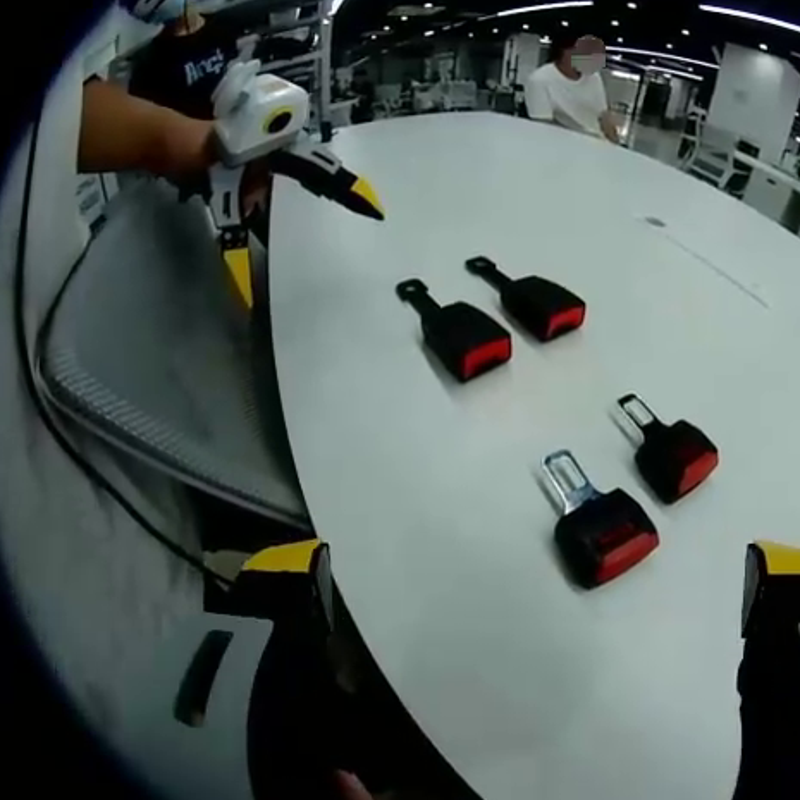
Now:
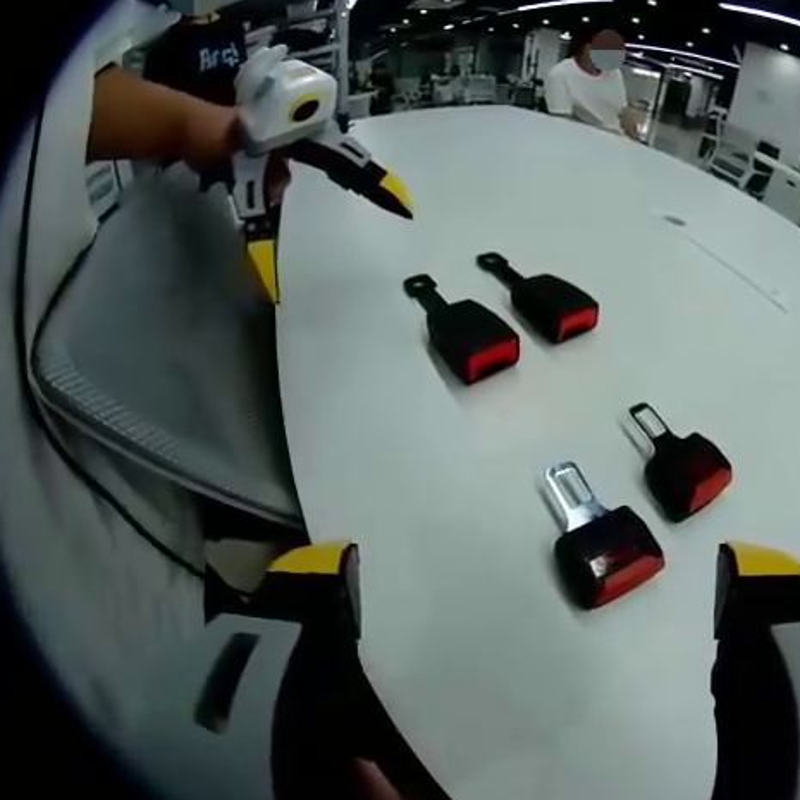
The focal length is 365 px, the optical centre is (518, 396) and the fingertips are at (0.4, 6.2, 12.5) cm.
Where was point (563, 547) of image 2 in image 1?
[562, 531]
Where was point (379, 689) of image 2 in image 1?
[390, 677]
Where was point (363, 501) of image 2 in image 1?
[361, 496]
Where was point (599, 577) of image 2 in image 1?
[598, 556]
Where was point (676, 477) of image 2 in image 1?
[666, 461]
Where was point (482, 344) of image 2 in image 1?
[475, 343]
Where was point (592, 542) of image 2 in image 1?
[589, 524]
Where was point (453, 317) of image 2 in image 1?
[446, 318]
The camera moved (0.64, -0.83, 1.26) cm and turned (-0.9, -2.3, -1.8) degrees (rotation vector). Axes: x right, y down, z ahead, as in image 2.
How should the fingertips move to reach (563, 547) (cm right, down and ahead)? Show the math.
Same point in image 1: (562, 531)
Lens distortion: too large to triangulate
Depth ~ 19.0 cm
Right of the camera ~ 2.5 cm
Down from the camera ~ 8.5 cm
Offset = (right, down, depth) - fingertips = (2.5, 8.5, 19.0) - (0.4, 6.2, 12.5) = (2.1, 2.3, 6.5) cm
If I closed now, would that point be between the fingertips? no
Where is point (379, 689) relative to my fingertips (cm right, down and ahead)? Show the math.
Same point in image 1: (390, 677)
Lens distortion: too large to triangulate
Depth ~ 13.8 cm
Right of the camera ~ -7.5 cm
Down from the camera ~ 15.8 cm
Offset = (right, down, depth) - fingertips = (-7.5, 15.8, 13.8) - (0.4, 6.2, 12.5) = (-7.9, 9.6, 1.3) cm
If I closed now, would that point be between the fingertips? no
